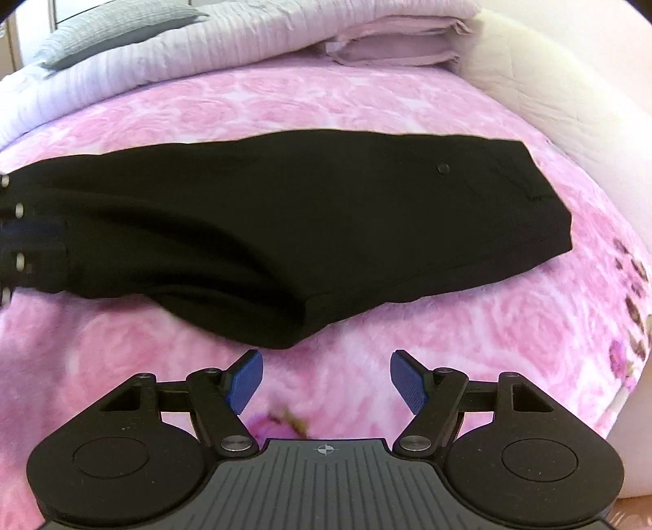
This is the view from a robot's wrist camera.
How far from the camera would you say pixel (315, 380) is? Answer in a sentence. From where the picture was taken, pixel (315, 380) is about 19.4 centimetres away.
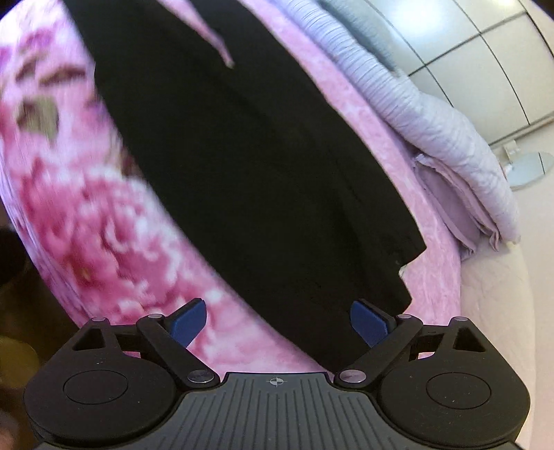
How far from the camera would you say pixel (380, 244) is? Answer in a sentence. From where the picture was taken, pixel (380, 244) is about 39.8 centimetres away.
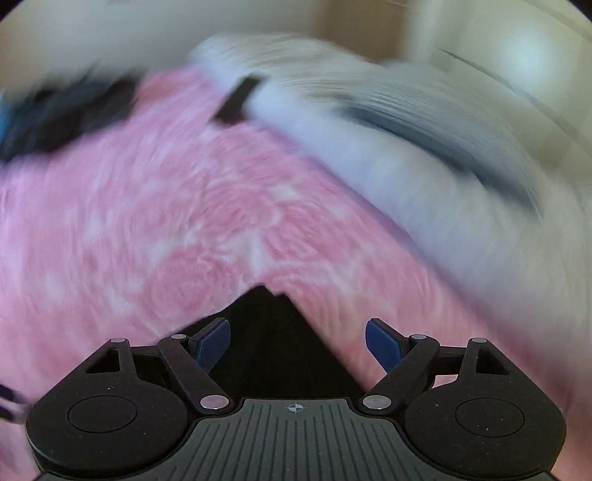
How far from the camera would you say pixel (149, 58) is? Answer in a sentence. From where the picture was taken, pixel (149, 58) is about 122.8 centimetres away.
